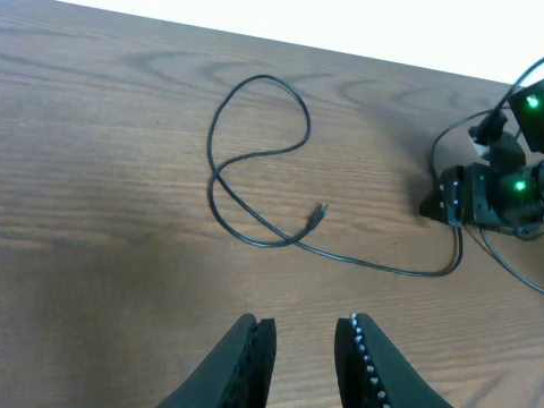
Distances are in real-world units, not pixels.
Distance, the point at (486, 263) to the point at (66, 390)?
47.3 centimeters

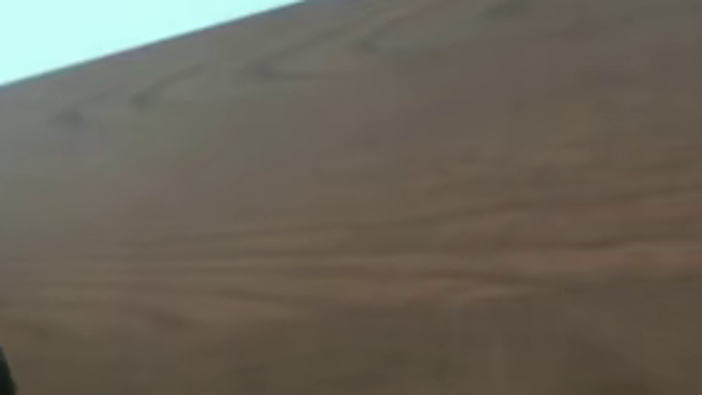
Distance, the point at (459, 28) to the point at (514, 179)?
17.2 centimeters

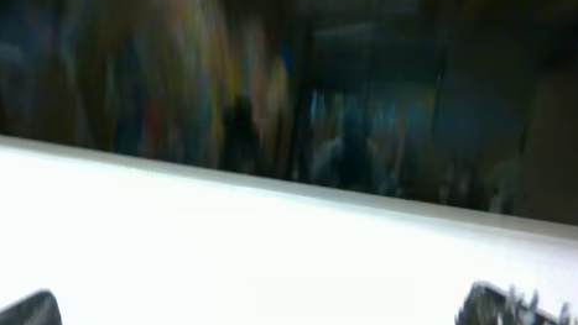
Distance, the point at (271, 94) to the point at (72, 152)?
43.9 centimeters

